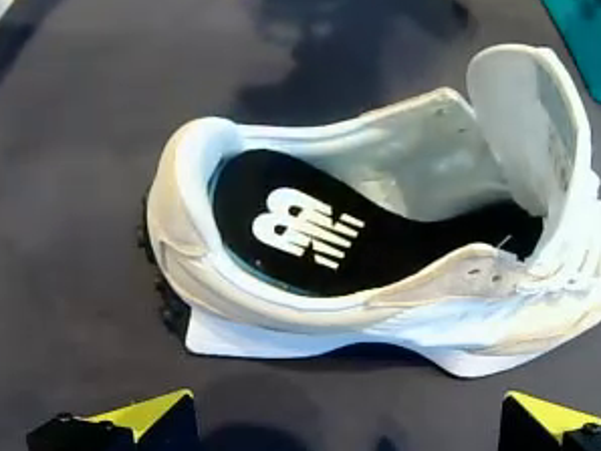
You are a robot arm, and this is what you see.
Report the depth value at the point at (186, 49).

~323 millimetres

Depth to the point at (339, 172), please.

~198 millimetres

Give the depth of the point at (547, 381) relative to the camera.

~225 millimetres

Estimate the distance that separates the point at (362, 363) and the point at (17, 244).

~234 millimetres

Let me know the depth of the point at (259, 417).

~209 millimetres

Given 500 millimetres, is the point at (158, 369) nearer the camera than that? (yes/no)

Yes

